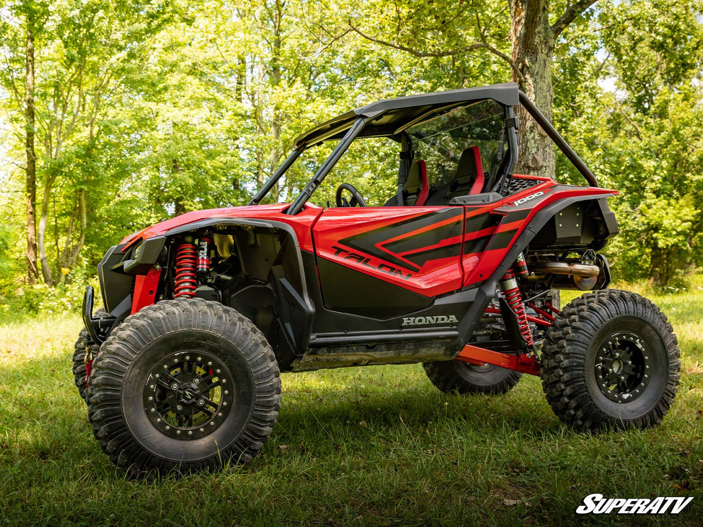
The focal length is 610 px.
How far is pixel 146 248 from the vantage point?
3557 mm

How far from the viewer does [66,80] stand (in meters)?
15.4

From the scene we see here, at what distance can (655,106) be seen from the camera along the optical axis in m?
24.0

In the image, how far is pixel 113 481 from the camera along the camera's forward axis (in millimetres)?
3377

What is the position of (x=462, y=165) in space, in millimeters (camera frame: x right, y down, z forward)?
(858, -757, 4680)

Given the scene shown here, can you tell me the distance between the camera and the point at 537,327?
5.08m

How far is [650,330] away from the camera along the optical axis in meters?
4.51

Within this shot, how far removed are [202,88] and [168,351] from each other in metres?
17.5

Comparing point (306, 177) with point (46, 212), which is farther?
point (306, 177)

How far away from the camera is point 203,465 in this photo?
346 cm

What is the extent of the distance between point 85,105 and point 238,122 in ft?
15.5

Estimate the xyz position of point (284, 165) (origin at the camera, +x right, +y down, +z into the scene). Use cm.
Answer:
(-51, -74, 463)

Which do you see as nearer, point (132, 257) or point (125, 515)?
point (125, 515)

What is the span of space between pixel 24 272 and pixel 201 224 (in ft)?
56.6

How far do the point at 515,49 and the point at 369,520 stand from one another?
695 cm

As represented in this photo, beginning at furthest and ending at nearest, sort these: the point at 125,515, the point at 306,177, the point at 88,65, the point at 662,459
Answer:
the point at 306,177, the point at 88,65, the point at 662,459, the point at 125,515

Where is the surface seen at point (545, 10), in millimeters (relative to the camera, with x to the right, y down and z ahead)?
(2570, -3357, 8070)

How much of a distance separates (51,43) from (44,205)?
413 centimetres

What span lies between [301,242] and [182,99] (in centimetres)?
1663

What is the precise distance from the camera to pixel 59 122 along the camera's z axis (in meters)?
15.4

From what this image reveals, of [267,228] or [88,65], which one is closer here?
[267,228]

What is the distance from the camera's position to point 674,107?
22.9 m

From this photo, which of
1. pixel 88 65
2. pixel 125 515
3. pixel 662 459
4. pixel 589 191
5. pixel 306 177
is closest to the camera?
pixel 125 515
